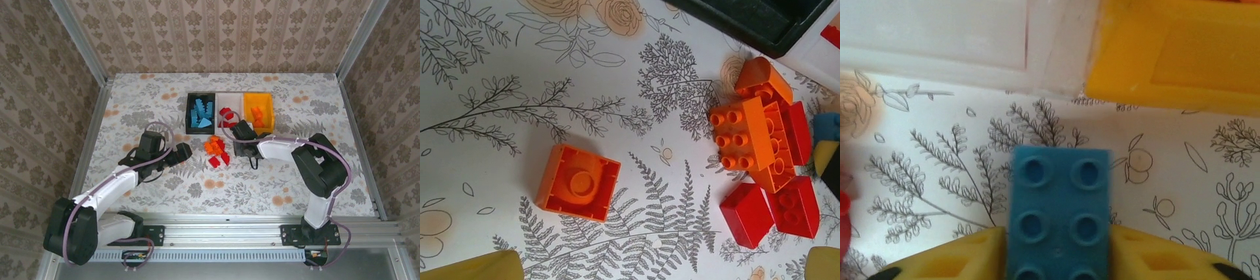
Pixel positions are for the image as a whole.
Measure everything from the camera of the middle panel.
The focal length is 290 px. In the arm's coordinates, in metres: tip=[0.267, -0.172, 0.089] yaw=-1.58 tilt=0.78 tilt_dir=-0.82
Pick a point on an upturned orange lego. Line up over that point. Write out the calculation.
Upturned orange lego: at (577, 183)
Going straight down, the gripper lands at: (582, 227)
Offset right in the image: about -0.008 m
Offset up in the image: about 0.024 m
Image right, in the arm's axes = (cos(yaw), sin(yaw)) = (cos(-1.58), sin(-1.58)) = (-0.009, -1.000)
Image up, in the arm's axes = (-sin(yaw), cos(yaw)) = (1.000, -0.009)
Move = offset right * image right + offset up * image up = -0.008 * (-0.009, -1.000) + 0.024 * (1.000, -0.009) = (0.024, 0.008) m
New position = tip + move = (0.267, -0.172) + (0.024, 0.008) = (0.291, -0.164) m
Distance to move = sqrt(0.024^2 + 0.008^2) = 0.025 m
Lined up already (within 0.02 m)? 0.025 >= 0.02, so no
